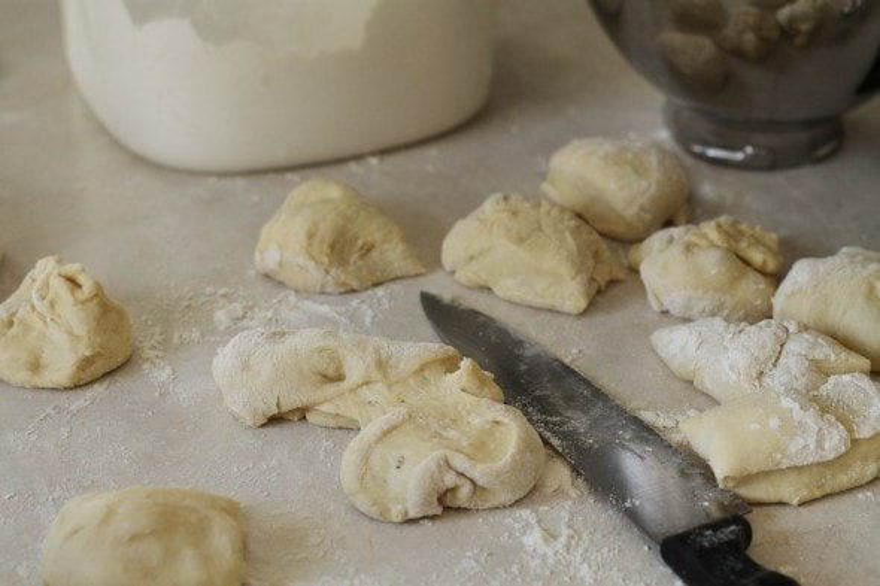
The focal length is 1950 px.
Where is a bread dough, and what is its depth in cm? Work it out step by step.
Position in the image: (393, 416)
Edge pixels: (220, 351), (539, 476)
Span in the image = √((539 − 220)² + (476 − 351)²) = 343 px
True span ≈ 15.9 cm
Distance from the camera = focal length × true span ÷ span in the image = 1950 × 15.9 ÷ 343 = 90.4 cm
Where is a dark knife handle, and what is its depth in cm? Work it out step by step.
Position in the image: (718, 556)
Edge pixels: (661, 543), (797, 583)
Span in the image = √((797 − 661)² + (583 − 543)²) = 142 px
True span ≈ 5.9 cm
Distance from the camera = focal length × true span ÷ span in the image = 1950 × 5.9 ÷ 142 = 81.0 cm
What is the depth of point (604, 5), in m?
1.090
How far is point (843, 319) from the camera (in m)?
0.954
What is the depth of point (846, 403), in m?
0.891
